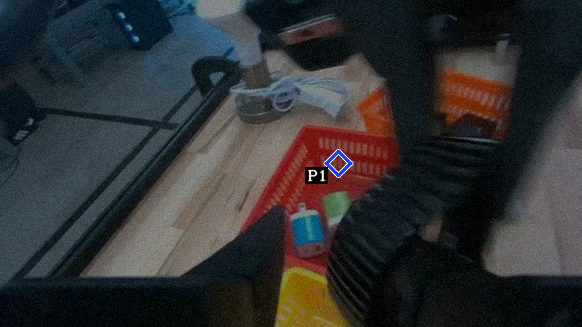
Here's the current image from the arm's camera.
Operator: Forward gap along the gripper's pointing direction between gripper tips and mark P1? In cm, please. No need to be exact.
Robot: 22
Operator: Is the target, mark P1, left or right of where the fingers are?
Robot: right
